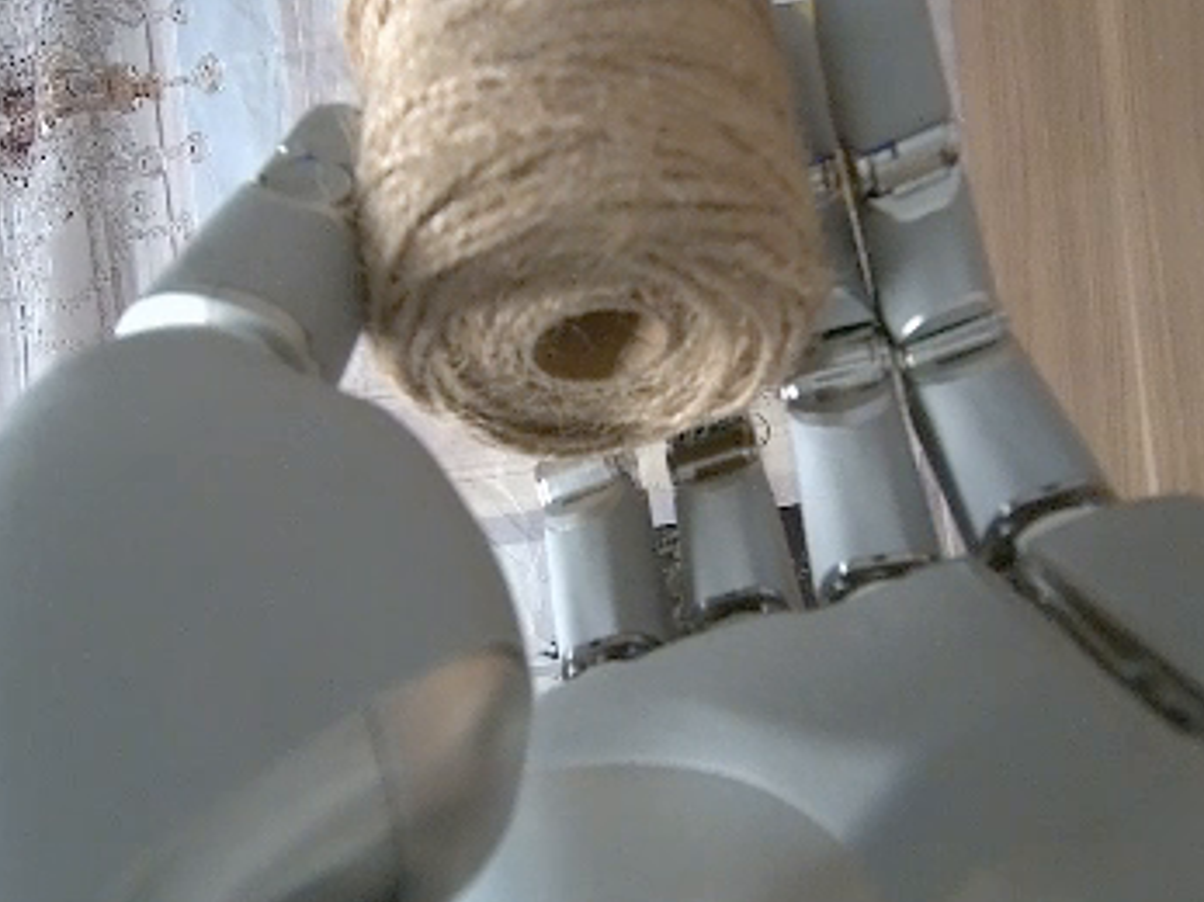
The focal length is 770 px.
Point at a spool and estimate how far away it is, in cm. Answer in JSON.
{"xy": [577, 119], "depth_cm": 8.2}
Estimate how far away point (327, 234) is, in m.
0.087
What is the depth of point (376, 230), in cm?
8.8
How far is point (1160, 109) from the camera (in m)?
0.361
